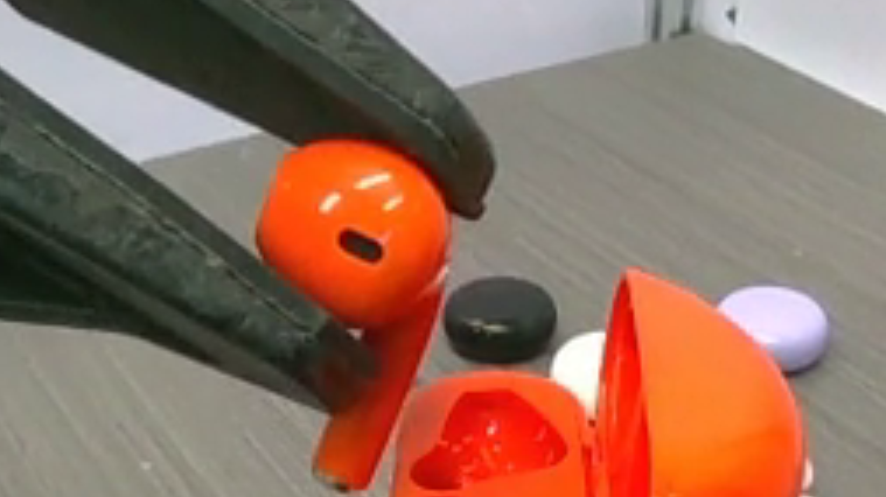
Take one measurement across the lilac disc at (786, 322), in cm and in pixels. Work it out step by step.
Physical size ≈ 4.3 cm
Endpoints: (750, 288), (821, 356)
Size in pixels = √((821 - 750)² + (356 - 288)²) = 98 px
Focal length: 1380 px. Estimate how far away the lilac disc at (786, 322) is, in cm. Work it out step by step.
Depth = focal length · physical size / size in pixels = 1380 · 4.3 / 98 = 60.6 cm
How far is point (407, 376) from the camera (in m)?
0.123
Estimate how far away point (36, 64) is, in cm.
73.5
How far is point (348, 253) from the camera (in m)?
0.111
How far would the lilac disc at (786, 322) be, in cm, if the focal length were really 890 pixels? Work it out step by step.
Depth = focal length · physical size / size in pixels = 890 · 4.3 / 98 = 39.1 cm
